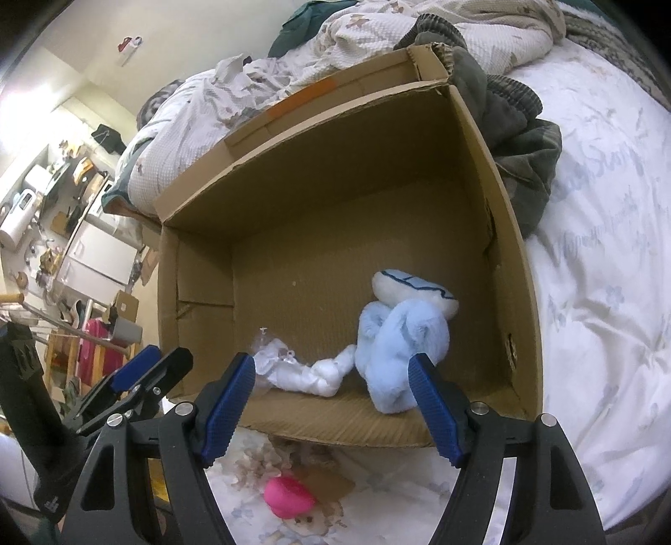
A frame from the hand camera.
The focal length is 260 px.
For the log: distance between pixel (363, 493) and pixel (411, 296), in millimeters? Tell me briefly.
The distance of pixel (363, 493) from pixel (411, 296) is about 169mm.

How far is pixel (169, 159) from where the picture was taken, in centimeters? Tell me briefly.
The distance from the camera to pixel (169, 159) is 39.7cm.

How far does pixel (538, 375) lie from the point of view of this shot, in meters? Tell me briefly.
The distance from the camera to pixel (538, 375) is 0.077m.

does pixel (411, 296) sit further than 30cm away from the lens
No

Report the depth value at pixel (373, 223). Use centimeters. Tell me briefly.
Pixel (373, 223) has a depth from the camera of 22.6cm.

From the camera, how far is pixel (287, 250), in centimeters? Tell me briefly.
Pixel (287, 250) has a depth from the camera of 26.9cm.

